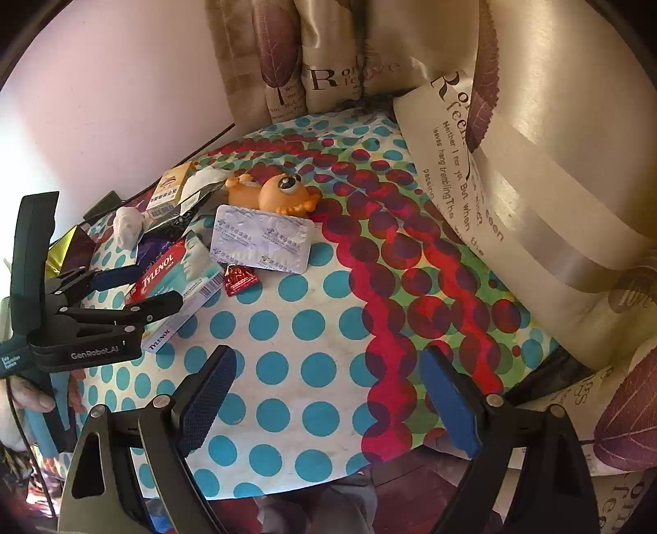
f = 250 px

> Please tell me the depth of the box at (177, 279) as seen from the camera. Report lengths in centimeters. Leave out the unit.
19.2
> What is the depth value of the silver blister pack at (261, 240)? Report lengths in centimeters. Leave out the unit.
18.9
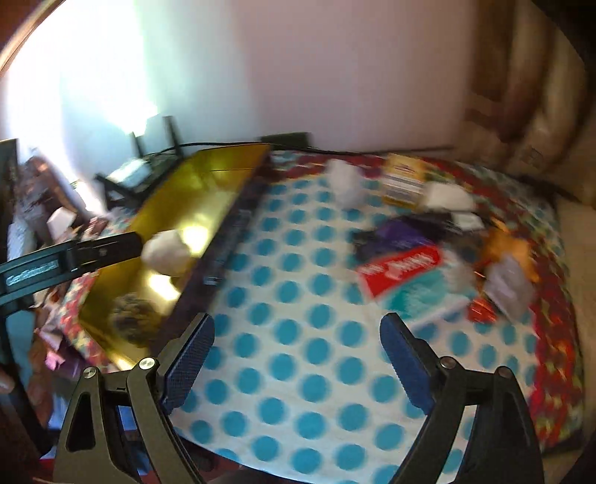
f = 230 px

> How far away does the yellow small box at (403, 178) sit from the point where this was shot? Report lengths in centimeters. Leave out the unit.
25.2
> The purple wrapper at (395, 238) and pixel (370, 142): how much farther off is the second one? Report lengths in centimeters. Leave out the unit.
13.7
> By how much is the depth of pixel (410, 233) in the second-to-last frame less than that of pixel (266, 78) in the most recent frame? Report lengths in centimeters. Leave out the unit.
8.7
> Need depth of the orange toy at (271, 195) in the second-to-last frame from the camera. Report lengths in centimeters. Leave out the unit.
19.6
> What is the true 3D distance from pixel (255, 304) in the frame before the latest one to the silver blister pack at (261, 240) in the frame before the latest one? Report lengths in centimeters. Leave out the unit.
5.0
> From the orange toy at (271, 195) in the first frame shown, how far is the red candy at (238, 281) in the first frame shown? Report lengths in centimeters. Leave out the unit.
7.5
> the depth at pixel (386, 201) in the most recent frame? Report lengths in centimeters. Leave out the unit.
26.7
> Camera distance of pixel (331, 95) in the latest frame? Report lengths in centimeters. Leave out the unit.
30.1
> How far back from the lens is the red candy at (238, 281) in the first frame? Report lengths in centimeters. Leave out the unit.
19.6
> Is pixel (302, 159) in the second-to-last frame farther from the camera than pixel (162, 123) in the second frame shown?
no
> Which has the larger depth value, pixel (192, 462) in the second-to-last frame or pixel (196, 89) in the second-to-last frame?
pixel (196, 89) in the second-to-last frame
